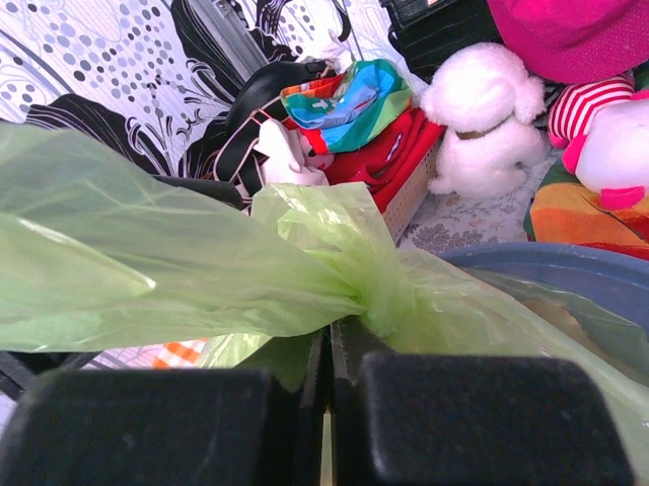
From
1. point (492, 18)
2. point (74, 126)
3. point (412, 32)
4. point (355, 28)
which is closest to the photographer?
point (492, 18)

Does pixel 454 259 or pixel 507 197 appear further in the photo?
pixel 507 197

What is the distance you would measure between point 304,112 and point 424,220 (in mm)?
253

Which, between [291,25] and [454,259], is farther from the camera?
[291,25]

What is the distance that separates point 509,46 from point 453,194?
231 millimetres

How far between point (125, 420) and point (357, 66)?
0.72 m

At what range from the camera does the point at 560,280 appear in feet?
0.63

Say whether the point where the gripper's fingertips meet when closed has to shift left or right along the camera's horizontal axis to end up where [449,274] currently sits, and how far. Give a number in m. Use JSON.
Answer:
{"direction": "right", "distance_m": 0.049}

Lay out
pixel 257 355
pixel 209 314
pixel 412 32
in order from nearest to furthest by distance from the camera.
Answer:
pixel 257 355 < pixel 209 314 < pixel 412 32

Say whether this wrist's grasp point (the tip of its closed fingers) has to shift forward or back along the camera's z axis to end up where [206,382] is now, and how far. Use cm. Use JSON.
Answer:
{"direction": "back", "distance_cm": 11.6}

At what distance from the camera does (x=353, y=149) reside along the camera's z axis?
2.016ft

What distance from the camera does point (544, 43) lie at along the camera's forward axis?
1.333 feet

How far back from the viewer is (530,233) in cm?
47.4

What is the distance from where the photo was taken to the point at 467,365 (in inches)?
1.38

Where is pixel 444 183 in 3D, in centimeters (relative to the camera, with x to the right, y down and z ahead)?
(18.3, -10.0, 60.7)

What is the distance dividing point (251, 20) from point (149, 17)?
0.576ft

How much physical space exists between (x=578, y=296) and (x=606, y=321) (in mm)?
16

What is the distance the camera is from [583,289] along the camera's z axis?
18.7 cm

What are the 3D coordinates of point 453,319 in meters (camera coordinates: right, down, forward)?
(0.046, 0.025, 0.141)

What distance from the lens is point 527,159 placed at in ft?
1.85

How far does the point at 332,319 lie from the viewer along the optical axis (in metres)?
0.11

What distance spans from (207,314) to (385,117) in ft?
1.87

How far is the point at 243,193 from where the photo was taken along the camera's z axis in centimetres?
66.5

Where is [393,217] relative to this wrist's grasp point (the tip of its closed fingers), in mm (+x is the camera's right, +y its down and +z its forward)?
(98, -64, 421)

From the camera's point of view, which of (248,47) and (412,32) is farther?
(248,47)

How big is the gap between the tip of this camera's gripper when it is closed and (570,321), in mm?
125

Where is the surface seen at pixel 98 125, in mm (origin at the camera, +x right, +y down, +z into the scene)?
(-351, -191, 603)
